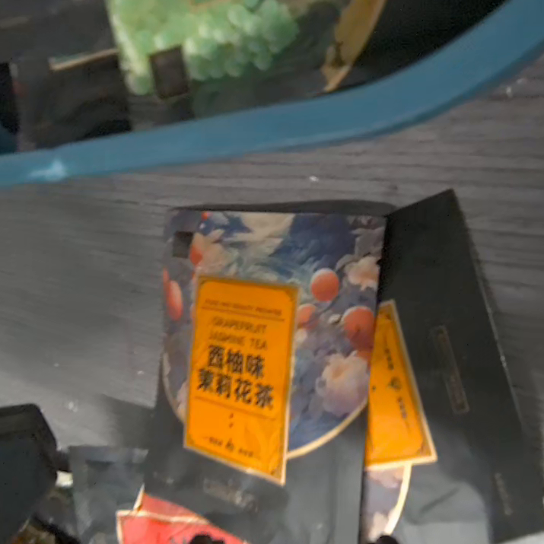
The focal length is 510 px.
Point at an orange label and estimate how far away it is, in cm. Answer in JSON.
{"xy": [240, 379], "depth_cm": 14.5}
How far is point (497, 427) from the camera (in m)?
0.122
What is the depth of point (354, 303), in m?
0.130
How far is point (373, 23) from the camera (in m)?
0.098
